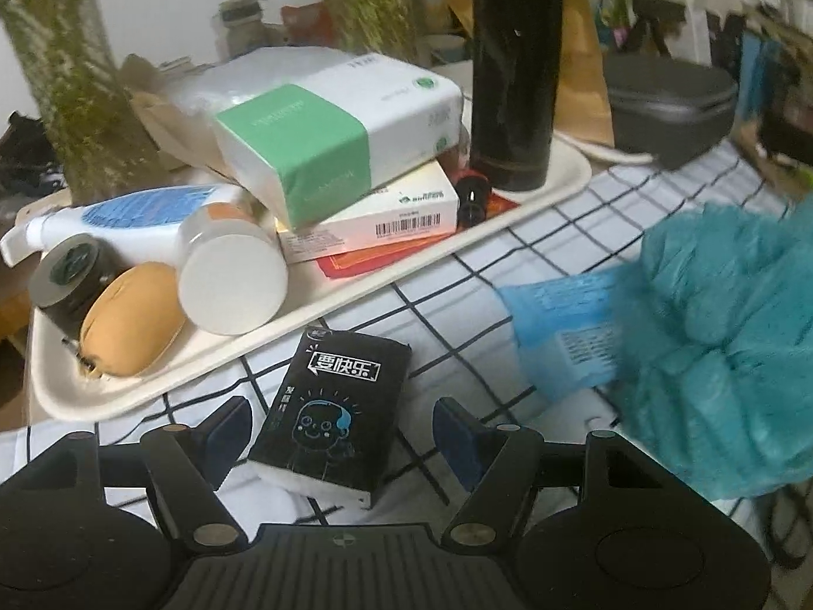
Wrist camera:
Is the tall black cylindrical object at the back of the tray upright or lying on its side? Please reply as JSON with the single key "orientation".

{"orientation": "upright"}

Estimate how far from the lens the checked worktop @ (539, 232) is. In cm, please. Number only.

26.9

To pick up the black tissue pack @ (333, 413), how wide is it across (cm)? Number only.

5.0

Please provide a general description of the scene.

A cluttered surface is covered with a white cloth bearing a dark grid pattern. Various household items are gathered on a pale tray, while other objects lie on the cloth around it. Parts of a dark gripper are visible along the bottom of the view.

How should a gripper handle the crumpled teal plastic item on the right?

Pinch a fold gently, avoiding snags.

